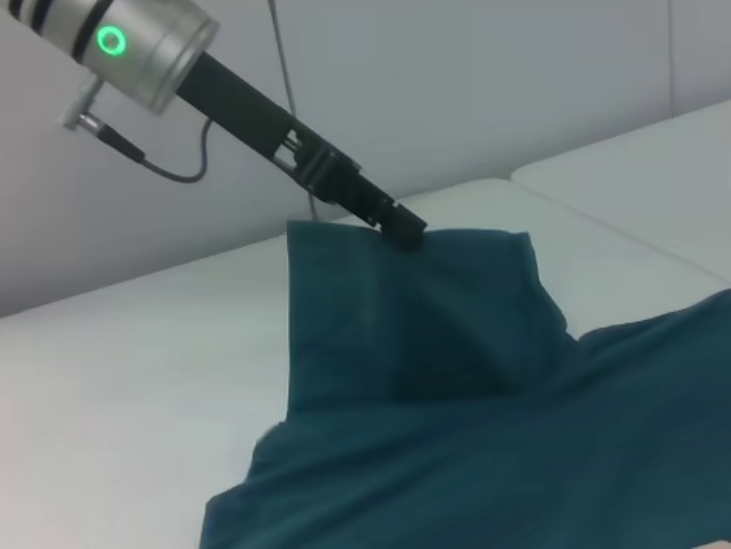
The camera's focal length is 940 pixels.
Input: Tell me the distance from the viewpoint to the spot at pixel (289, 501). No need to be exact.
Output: 0.47 m
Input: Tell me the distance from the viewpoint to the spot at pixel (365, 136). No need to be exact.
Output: 0.86 m
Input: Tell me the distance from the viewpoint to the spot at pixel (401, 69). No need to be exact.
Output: 0.85 m
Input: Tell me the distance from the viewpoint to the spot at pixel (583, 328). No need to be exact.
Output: 0.58 m
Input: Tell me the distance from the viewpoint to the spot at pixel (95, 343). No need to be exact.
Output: 0.69 m
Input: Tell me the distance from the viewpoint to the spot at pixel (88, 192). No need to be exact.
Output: 0.80 m
